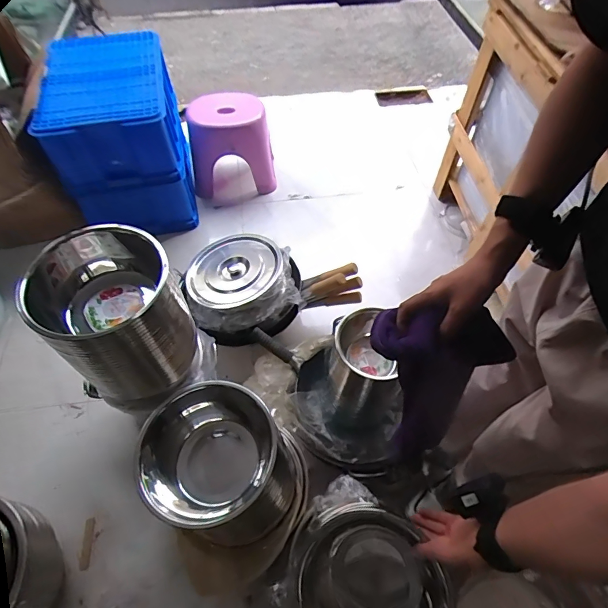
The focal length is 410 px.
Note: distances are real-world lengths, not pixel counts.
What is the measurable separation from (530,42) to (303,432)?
1.220 m

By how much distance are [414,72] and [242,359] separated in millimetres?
2232

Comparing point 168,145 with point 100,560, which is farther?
point 168,145

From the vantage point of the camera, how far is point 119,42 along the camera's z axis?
1409mm

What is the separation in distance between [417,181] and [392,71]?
0.871 meters

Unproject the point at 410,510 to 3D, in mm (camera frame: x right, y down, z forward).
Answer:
(271, 523, 1033)

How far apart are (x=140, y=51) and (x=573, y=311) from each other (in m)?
1.546

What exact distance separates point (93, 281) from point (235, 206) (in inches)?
38.53

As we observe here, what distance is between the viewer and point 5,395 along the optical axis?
1285 millimetres

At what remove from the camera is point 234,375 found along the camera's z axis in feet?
4.222

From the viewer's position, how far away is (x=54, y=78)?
1.354 metres

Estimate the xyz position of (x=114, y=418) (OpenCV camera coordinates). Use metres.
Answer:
(-0.583, 0.351, 1.253)

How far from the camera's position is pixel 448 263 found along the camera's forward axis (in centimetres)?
159.0

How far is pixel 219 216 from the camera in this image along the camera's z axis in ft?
5.582

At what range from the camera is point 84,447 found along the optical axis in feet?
3.904

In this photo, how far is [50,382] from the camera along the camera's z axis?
1.352 m

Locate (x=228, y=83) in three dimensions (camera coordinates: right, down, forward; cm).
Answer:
(-42.9, -125.7, 232.6)

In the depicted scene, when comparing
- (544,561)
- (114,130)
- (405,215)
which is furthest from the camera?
(405,215)

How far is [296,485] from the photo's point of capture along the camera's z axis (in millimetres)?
913

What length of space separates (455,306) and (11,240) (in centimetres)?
167.7

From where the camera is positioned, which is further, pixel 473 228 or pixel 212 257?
pixel 473 228

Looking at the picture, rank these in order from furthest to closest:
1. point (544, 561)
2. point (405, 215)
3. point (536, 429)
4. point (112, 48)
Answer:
point (405, 215), point (112, 48), point (536, 429), point (544, 561)

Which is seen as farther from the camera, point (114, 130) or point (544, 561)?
point (114, 130)
